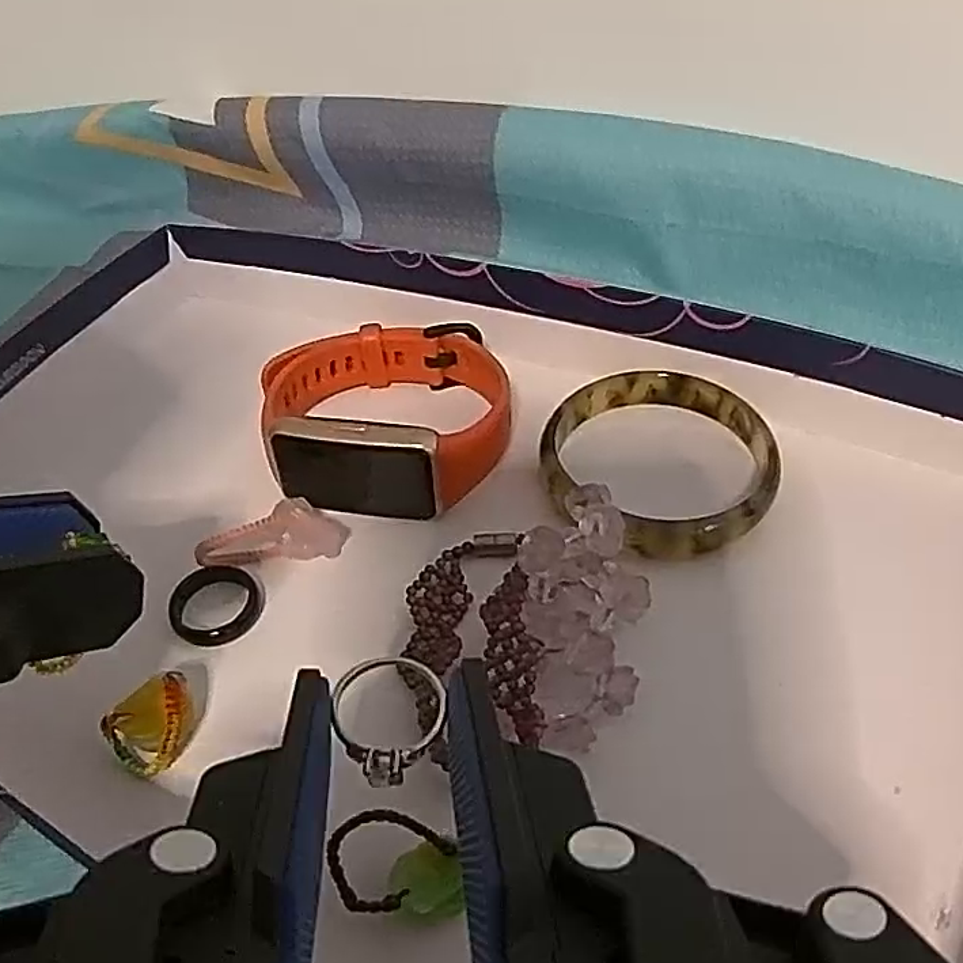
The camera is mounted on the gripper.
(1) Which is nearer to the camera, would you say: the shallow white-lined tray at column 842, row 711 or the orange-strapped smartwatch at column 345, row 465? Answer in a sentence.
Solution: The nearer to the camera, of the shallow white-lined tray at column 842, row 711 and the orange-strapped smartwatch at column 345, row 465, is the shallow white-lined tray.
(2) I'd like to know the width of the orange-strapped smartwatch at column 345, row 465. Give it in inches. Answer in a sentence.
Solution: The orange-strapped smartwatch at column 345, row 465 measures 2.4 in across.
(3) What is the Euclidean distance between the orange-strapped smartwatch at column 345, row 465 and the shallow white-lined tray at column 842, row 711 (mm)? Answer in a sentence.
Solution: The vector from the orange-strapped smartwatch at column 345, row 465 to the shallow white-lined tray at column 842, row 711 has a length of 127 mm.
